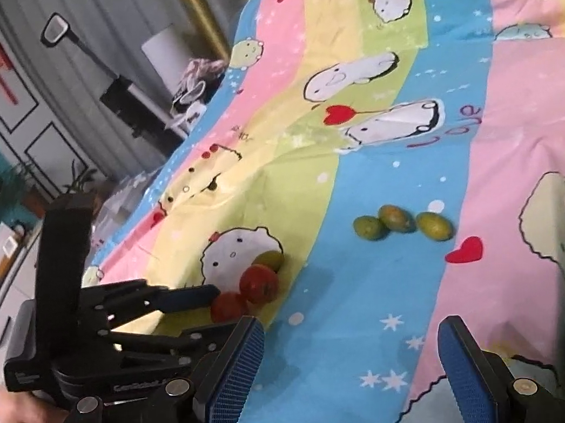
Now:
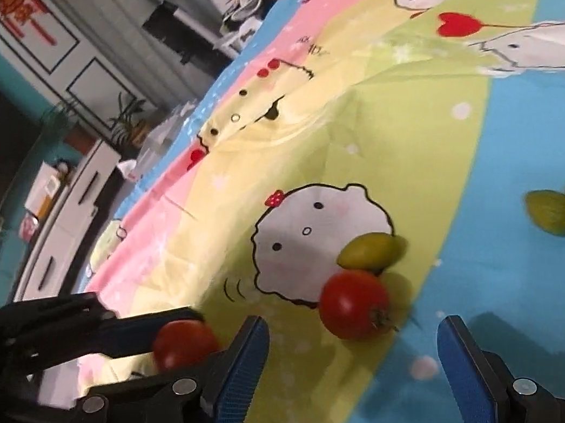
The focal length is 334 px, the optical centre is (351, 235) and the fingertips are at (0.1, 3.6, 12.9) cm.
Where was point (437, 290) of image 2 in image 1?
[304, 278]
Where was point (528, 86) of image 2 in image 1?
[361, 157]
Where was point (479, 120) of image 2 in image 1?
[332, 181]
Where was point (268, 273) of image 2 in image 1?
[210, 279]
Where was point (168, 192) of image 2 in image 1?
[138, 243]
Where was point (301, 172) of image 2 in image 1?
[229, 222]
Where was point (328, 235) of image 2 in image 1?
[245, 256]
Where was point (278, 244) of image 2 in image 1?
[216, 262]
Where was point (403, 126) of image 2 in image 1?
[290, 190]
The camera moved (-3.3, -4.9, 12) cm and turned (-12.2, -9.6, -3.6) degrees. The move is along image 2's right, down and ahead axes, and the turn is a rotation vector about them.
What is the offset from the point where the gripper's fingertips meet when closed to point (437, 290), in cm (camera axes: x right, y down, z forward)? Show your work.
Match in image 1: (304, 278)
Lens distortion: small
With the camera's turn undone = (304, 278) rotated by (12.2, 9.6, 3.6) degrees = (360, 205)
Shift in y = 205 − 290 = -85 px
Pixels from centre = 205 − 235 = -30 px
Depth = (focal length × move down − pixels from centre × move ahead) ÷ shift = (334 × (-4.9) − (-30) × 12) ÷ (-85) = (-1636.6 − (-360)) ÷ (-85) = -1276.6 ÷ (-85) = 15.0 cm
Right of the camera ≈ 4.0 cm
Down from the camera ≈ 2.6 cm
Offset = (right, down, depth) − fingertips = (4.0, 2.6, 15.0) − (0.1, 3.6, 12.9) = (3.9, -1.0, 2.1) cm
Would closing now pinch that exact spot? no
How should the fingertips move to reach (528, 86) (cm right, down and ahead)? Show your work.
Match in image 1: (361, 157)
Lens distortion: too large to triangulate
Depth by eye ≈ 14.9 cm
Right of the camera ≈ 9.5 cm
Down from the camera ≈ -8.0 cm
Offset = (right, down, depth) − fingertips = (9.5, -8.0, 14.9) − (0.1, 3.6, 12.9) = (9.4, -11.6, 2.0) cm
Would closing now pinch that exact spot? no
